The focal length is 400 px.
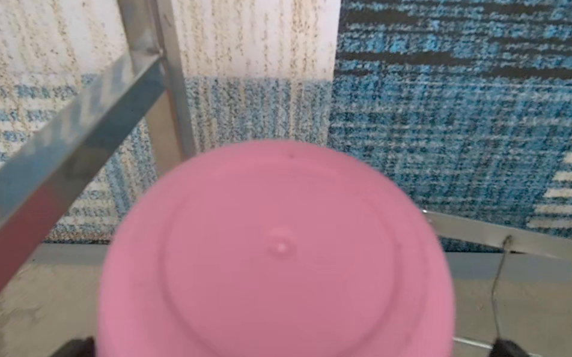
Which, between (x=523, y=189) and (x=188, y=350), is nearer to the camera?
(x=188, y=350)

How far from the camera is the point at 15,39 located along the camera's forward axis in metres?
0.192

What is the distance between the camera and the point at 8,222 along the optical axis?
80 millimetres

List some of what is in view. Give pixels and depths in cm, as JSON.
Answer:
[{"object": "upturned pink cup", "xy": [283, 269], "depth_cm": 6.6}]

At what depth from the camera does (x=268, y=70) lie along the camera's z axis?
202 mm

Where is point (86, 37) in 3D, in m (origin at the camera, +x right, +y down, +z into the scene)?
(-0.096, -0.064, 0.192)

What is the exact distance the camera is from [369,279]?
66mm

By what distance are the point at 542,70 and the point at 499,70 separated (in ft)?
0.072

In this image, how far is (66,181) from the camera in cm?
9.4

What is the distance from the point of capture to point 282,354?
58mm

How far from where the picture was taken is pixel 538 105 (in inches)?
8.39

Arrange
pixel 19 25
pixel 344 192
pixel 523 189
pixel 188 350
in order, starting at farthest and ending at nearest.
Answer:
1. pixel 523 189
2. pixel 19 25
3. pixel 344 192
4. pixel 188 350

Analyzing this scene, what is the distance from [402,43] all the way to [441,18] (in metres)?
0.020

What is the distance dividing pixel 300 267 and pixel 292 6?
0.471 ft

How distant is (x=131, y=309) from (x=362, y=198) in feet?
0.140

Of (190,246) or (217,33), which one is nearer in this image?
(190,246)

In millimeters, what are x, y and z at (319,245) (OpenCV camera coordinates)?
(6, 10, 70)

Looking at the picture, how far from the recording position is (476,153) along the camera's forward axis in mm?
235
